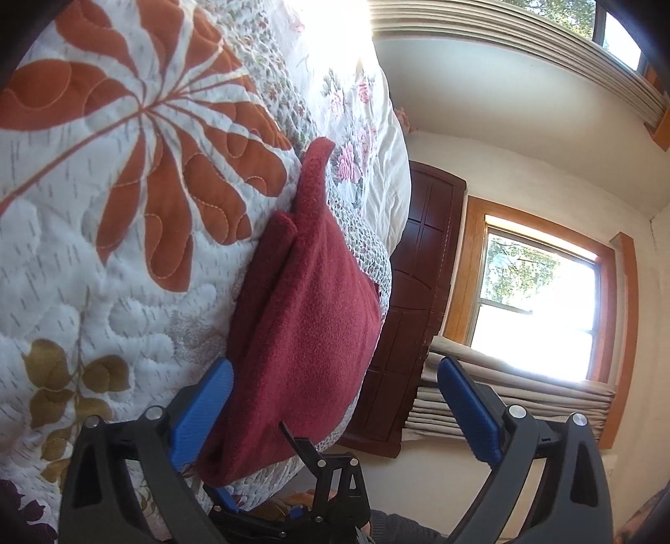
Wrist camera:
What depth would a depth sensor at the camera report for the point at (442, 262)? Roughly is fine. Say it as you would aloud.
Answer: One hundred thirty-two centimetres
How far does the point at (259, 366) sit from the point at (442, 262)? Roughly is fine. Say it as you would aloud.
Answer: One hundred thirty-four centimetres
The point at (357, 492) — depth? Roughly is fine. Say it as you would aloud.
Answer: Eighteen centimetres
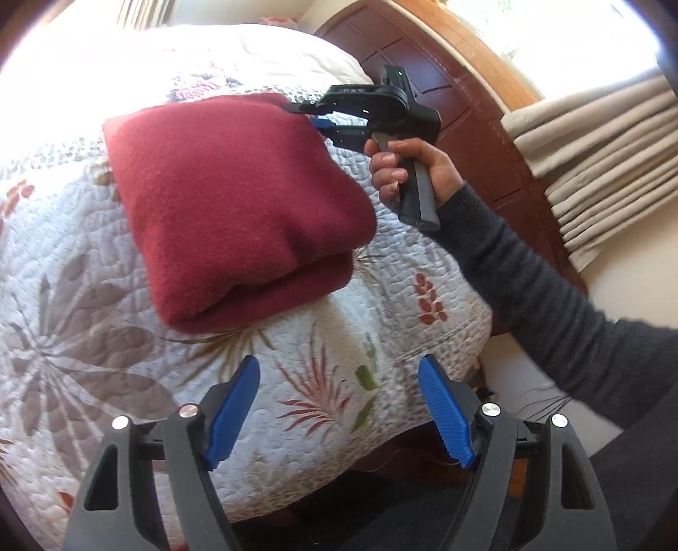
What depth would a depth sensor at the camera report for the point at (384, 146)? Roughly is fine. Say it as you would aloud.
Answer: Twenty-four centimetres
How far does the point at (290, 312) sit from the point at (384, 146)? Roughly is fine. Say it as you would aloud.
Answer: Twenty centimetres
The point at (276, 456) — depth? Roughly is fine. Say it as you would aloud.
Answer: Nineteen centimetres
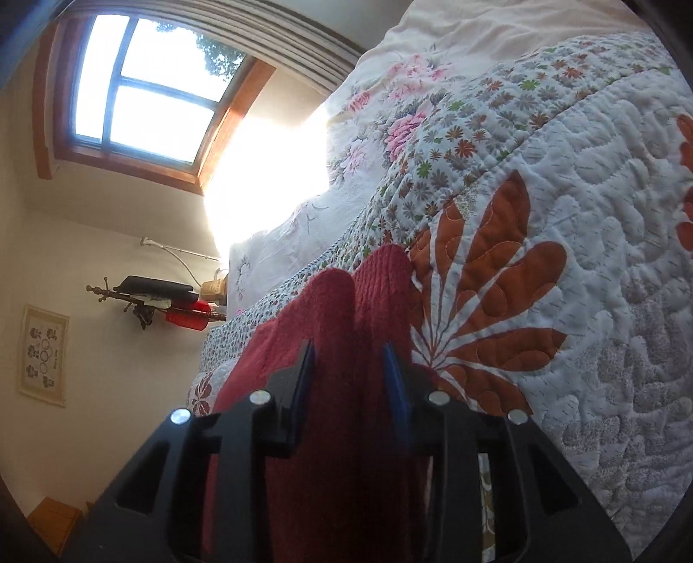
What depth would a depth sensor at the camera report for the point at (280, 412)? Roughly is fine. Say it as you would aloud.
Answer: Seven centimetres
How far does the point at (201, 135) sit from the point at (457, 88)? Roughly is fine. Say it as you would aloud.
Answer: One hundred ninety-five centimetres
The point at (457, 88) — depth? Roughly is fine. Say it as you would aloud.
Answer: Thirty-two centimetres
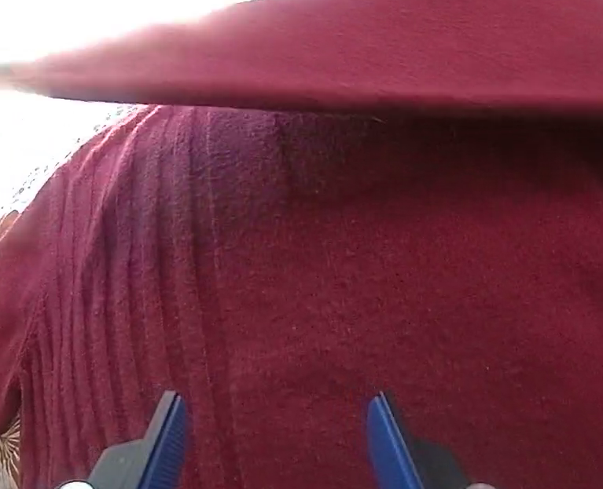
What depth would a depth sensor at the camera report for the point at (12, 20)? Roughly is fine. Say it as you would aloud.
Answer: One hundred fifty-six centimetres
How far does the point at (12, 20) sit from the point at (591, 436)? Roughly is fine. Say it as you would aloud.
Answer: Two hundred fifteen centimetres
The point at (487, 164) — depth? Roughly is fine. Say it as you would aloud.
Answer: Nineteen centimetres
